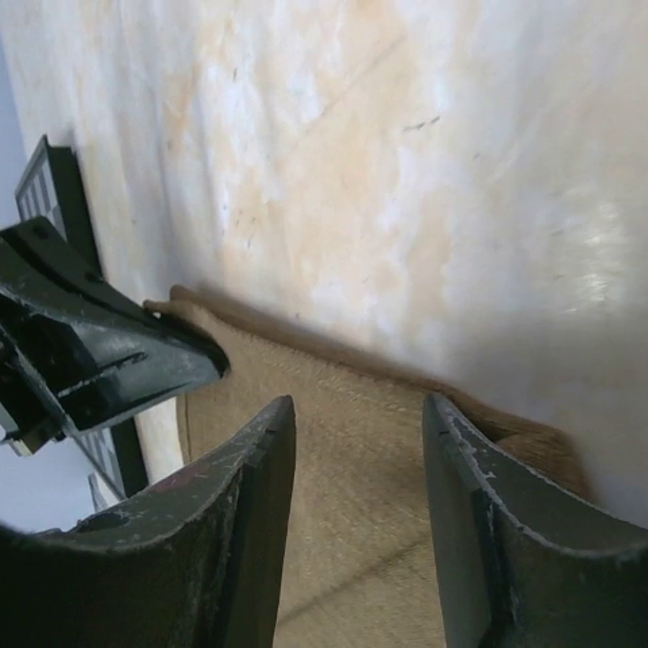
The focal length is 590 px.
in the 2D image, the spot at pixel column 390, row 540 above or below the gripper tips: below
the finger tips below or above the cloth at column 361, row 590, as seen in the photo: above
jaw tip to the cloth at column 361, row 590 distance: 8 cm
